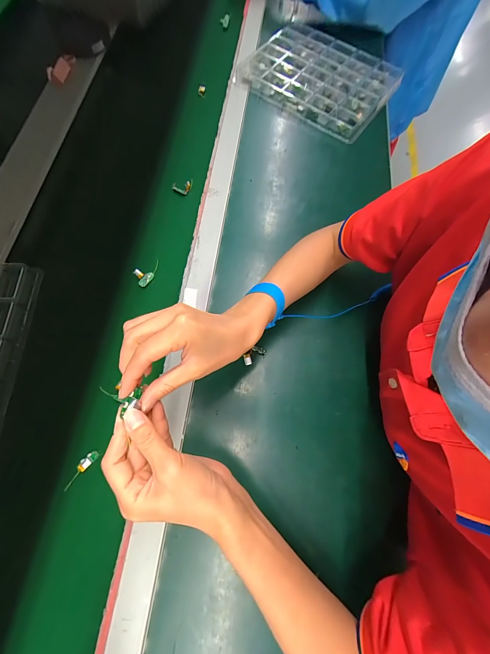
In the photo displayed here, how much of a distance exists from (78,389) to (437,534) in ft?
2.171

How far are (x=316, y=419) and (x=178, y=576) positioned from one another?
9.68 inches

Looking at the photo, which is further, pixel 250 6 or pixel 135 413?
pixel 250 6

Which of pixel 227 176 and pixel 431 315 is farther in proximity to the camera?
pixel 227 176

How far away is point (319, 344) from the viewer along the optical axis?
41.4 cm

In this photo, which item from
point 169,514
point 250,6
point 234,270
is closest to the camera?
point 169,514

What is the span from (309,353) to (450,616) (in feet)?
0.911

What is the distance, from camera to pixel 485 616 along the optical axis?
0.185 metres

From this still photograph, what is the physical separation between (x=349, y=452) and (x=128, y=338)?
1.019 feet

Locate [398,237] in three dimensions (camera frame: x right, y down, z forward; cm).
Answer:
(16.6, -9.7, 29.5)

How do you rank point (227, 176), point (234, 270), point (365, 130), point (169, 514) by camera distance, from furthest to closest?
point (365, 130)
point (227, 176)
point (234, 270)
point (169, 514)

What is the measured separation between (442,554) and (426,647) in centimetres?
6.4

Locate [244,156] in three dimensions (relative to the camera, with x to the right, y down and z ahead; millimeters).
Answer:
(0, -323, 517)

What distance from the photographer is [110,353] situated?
25.68 inches

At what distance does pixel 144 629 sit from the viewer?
298mm

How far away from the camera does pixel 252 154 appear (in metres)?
0.519

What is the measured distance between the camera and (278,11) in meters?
0.774

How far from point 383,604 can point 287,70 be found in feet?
2.842

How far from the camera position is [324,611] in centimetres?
24.7

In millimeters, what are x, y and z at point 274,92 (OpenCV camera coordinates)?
(63, -494, 575)

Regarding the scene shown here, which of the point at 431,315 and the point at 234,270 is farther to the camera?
the point at 234,270

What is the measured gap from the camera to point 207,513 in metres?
0.214

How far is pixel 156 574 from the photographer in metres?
0.316
